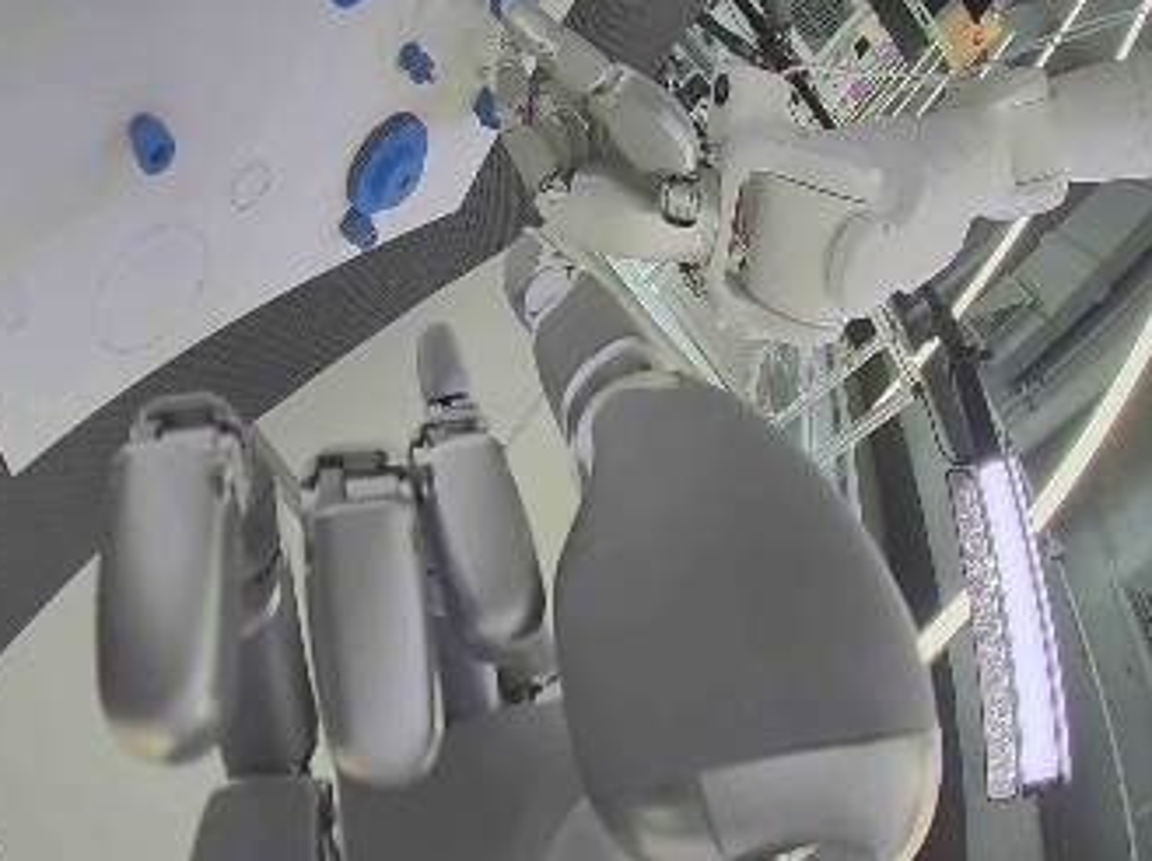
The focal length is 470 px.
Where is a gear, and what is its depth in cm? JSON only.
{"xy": [390, 159], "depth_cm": 25.7}
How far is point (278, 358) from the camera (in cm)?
33.1
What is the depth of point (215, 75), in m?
0.129
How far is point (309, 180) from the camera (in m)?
0.227
